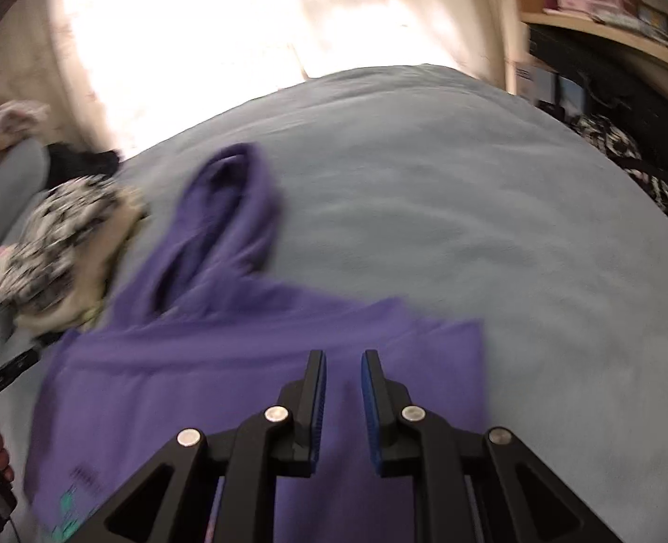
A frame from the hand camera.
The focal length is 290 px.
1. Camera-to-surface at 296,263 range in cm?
27.6 cm.
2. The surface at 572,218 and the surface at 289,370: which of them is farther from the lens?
The surface at 572,218.
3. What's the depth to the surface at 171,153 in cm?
75.4 cm.
